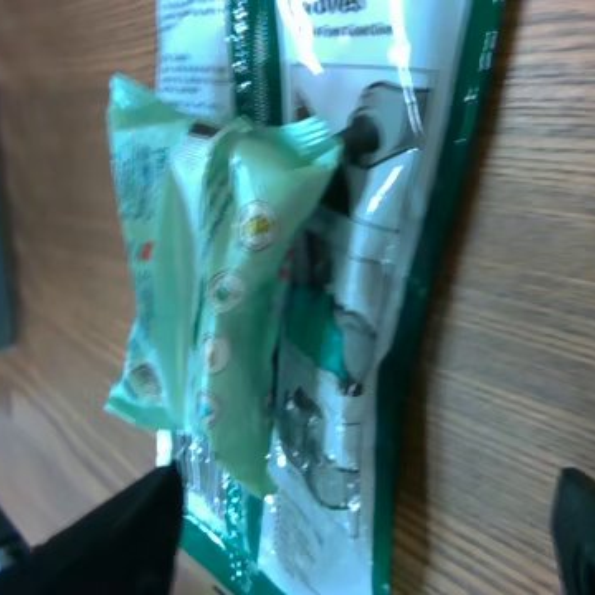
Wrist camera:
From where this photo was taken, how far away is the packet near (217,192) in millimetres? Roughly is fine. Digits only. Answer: 139
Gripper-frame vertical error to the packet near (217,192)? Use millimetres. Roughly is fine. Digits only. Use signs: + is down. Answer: -38
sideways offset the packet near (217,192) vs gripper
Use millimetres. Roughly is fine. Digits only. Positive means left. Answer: 39
